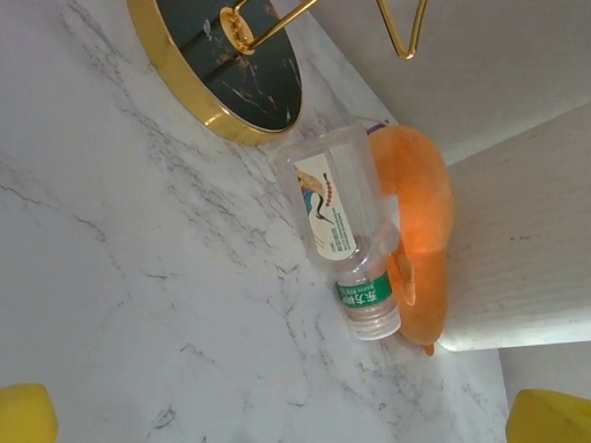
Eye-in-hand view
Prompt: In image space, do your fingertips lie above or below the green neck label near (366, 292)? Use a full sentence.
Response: The fingertips appear below the green neck label near (366, 292) in the photo.

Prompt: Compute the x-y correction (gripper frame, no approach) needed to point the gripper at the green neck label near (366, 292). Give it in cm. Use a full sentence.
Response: In the end effector's frame, pointing the fingers straight at the green neck label near (366, 292) calls for a shift of 6.3cm right and 11.1cm down.

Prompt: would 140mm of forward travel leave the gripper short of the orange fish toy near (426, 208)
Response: Yes

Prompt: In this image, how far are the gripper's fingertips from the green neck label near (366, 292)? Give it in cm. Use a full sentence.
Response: Distance from the claw tips to the green neck label near (366, 292) is estimated at 25.7cm.

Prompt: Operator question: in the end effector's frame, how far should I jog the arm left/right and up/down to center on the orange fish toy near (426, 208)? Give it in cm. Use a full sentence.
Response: To line the gripper up with the orange fish toy near (426, 208) in its own frame, it should move 11.5cm right and 6.4cm down.

